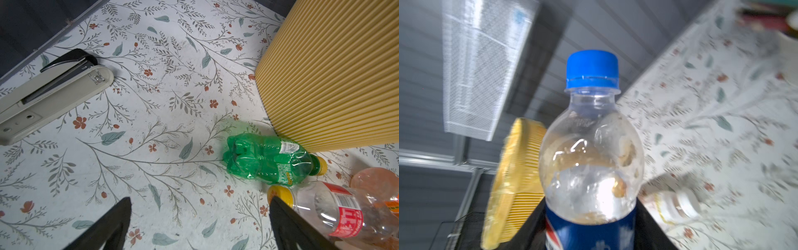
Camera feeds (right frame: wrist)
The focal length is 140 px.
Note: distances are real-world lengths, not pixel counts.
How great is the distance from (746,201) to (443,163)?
3.460 ft

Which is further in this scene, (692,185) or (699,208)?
(692,185)

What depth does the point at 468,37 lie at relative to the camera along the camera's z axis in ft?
0.822

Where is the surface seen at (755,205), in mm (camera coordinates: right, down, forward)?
(245, 116, 208)

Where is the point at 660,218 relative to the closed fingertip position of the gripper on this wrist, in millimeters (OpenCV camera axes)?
(128, 115, 161)

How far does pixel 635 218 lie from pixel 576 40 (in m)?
0.414

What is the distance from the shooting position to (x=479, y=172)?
28.98 inches

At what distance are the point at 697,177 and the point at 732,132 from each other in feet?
0.322

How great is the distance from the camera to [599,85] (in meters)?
0.077

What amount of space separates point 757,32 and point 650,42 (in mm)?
223

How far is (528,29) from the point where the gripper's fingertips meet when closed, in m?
0.276

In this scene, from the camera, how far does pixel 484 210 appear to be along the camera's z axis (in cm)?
67.6

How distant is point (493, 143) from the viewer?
663mm

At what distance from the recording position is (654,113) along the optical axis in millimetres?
391

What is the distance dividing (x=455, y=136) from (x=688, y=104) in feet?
2.805

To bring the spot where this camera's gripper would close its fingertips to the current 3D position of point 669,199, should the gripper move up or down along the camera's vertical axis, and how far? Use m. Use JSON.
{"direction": "down", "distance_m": 0.084}

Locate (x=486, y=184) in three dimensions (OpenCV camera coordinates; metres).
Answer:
(-0.554, 0.309, 0.738)

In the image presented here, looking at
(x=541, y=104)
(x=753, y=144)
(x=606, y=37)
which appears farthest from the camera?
(x=541, y=104)

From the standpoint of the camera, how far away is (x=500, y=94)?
33.3 centimetres

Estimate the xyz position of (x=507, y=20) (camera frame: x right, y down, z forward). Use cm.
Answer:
(-15.2, -17.3, 25.2)

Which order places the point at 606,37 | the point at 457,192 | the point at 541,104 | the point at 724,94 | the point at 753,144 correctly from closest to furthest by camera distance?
the point at 753,144 < the point at 724,94 < the point at 606,37 < the point at 541,104 < the point at 457,192

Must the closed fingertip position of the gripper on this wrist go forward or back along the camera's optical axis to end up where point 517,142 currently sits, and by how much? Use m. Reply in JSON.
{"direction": "forward", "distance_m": 0.183}

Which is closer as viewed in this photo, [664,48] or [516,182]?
[516,182]

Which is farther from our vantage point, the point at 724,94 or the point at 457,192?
the point at 457,192

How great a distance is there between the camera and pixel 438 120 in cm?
52.3

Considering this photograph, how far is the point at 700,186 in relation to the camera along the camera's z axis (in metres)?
0.266

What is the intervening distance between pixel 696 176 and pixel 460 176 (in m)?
0.967
